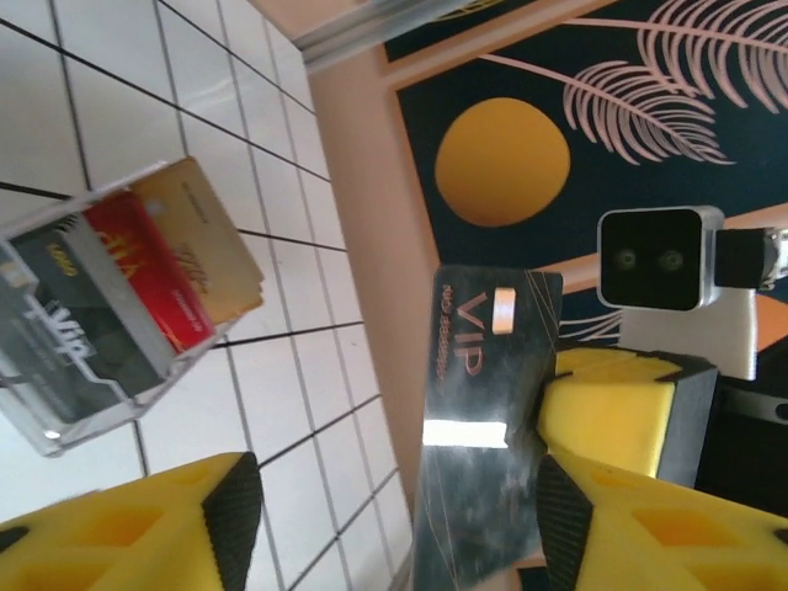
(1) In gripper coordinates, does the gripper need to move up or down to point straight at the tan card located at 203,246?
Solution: down
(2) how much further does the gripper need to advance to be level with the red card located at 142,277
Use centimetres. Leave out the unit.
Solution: 15.7
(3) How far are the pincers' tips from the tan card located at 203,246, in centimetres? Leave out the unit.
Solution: 22.5
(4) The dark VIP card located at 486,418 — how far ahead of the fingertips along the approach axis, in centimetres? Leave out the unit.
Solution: 3.0
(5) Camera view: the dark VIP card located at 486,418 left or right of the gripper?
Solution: right
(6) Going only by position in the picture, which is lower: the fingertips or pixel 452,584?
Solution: pixel 452,584
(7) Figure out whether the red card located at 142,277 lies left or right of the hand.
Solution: left
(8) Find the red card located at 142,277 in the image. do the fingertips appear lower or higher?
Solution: lower
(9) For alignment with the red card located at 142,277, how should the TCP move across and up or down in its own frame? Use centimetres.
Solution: left 13.0, down 2.8
